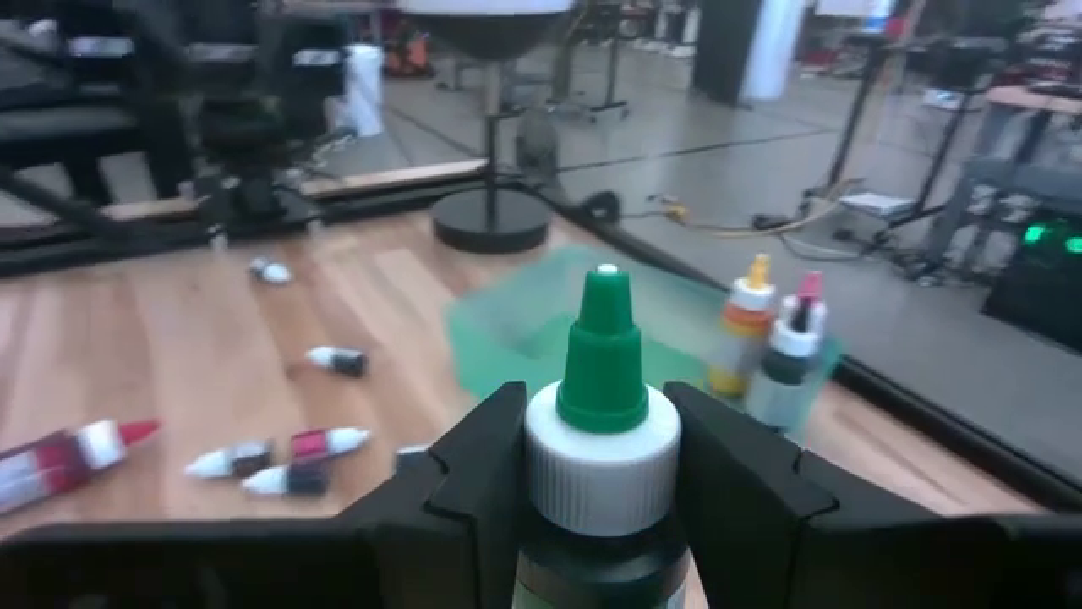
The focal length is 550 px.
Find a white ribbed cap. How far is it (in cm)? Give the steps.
Location: (602, 474)
Endpoints: (527, 456), (677, 464)
Size in pixels = sqrt((677 - 527)^2 + (464 - 456)^2) = 150 px
Physical size: about 2.4 cm
Distance from the camera = focal length * physical size / size in pixels = 550 * 2.4 / 150 = 8.8 cm
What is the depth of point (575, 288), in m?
0.550
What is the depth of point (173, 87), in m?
0.376
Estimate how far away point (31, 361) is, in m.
0.441
